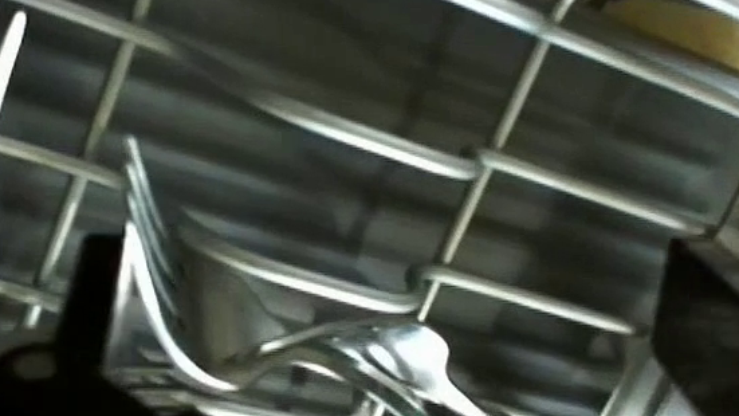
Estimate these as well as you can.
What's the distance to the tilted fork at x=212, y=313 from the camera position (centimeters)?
Around 21.1 centimeters.
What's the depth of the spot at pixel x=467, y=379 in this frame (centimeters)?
Around 27.1 centimeters.
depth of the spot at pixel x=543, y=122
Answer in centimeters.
Around 25.4 centimeters.
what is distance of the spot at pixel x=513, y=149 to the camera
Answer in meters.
Around 0.253 meters.
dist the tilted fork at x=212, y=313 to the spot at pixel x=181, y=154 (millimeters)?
Around 38 millimeters.
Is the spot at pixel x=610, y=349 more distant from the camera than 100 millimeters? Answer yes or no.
Yes.
